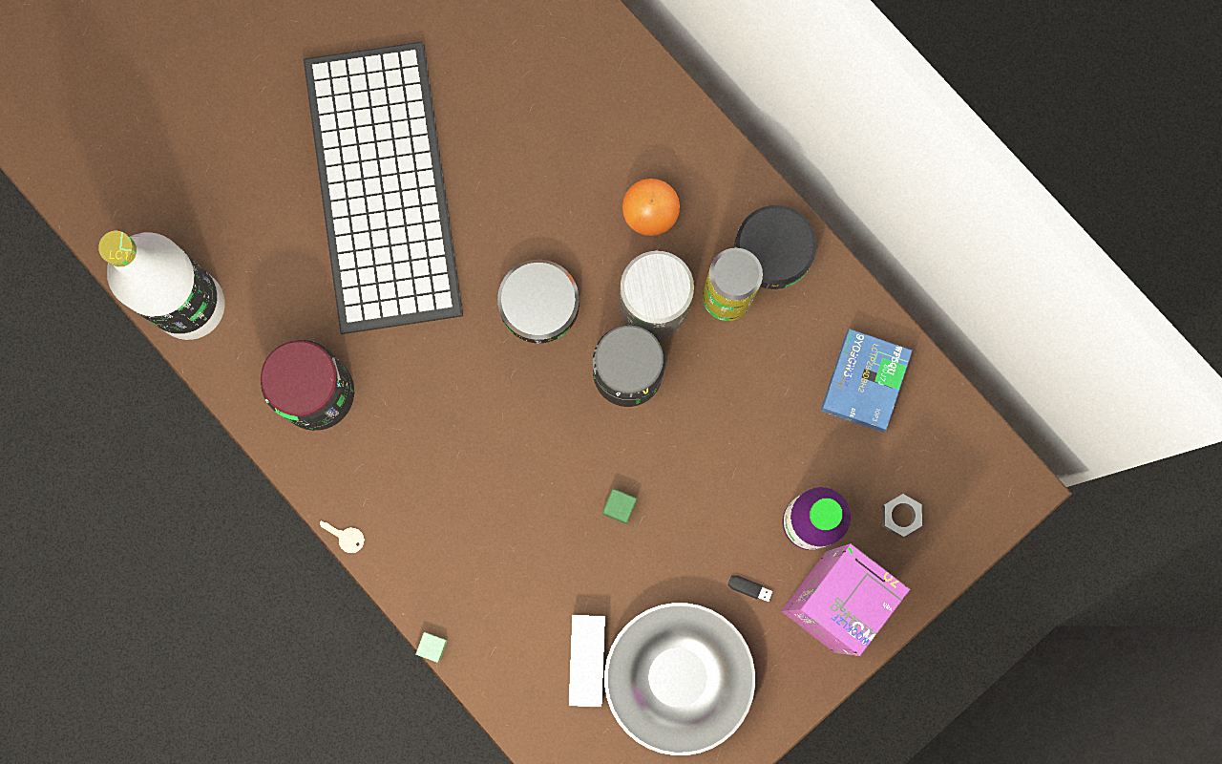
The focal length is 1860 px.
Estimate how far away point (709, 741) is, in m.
1.874
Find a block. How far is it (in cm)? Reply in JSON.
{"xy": [586, 661], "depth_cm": 188.1}
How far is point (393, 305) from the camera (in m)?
1.951
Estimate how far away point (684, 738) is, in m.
1.889
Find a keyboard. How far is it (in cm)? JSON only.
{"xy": [382, 188], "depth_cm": 197.1}
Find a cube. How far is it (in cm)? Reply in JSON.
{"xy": [431, 647], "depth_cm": 189.9}
